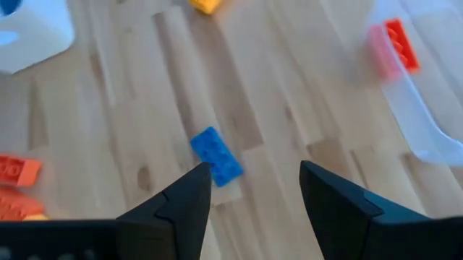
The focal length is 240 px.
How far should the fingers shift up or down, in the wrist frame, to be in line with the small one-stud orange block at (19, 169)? 0.092 m down
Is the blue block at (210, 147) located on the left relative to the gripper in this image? Yes
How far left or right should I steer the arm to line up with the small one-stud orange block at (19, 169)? 0.279 m to the left
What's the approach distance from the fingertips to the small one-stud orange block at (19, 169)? Around 0.157 m
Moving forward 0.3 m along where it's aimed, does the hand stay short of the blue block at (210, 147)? No
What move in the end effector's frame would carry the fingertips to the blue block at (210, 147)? 0.040 m to the left, 0.058 m down, 0.148 m forward
